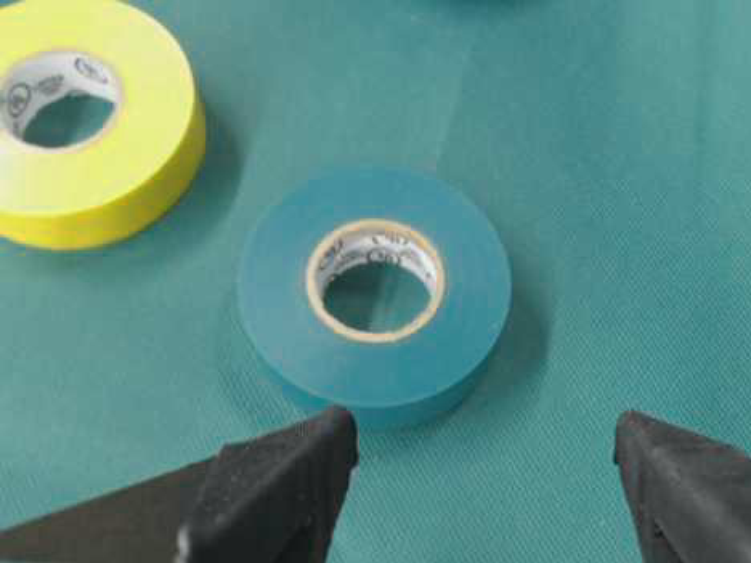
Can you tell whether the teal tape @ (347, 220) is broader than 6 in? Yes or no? No.
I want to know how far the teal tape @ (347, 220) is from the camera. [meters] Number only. 0.281
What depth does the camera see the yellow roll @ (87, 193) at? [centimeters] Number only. 27.7
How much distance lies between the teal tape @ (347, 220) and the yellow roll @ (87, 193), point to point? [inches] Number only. 2.7
